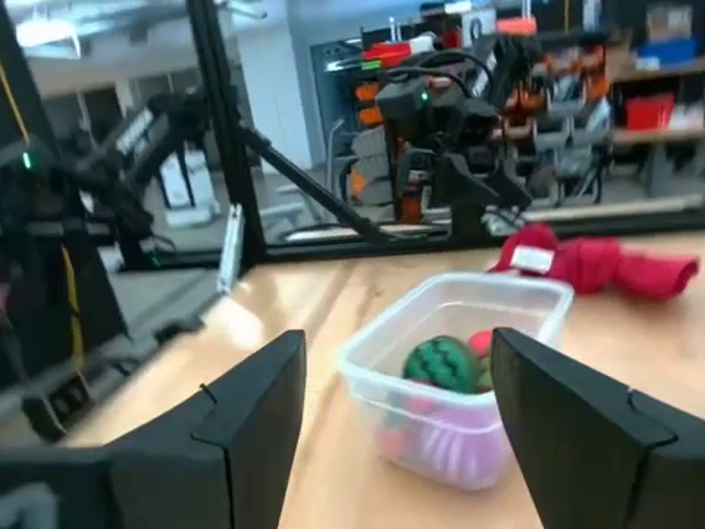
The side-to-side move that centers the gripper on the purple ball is 5.6 cm right.
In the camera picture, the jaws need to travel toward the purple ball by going down.
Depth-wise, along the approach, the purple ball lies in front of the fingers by 12.7 cm.
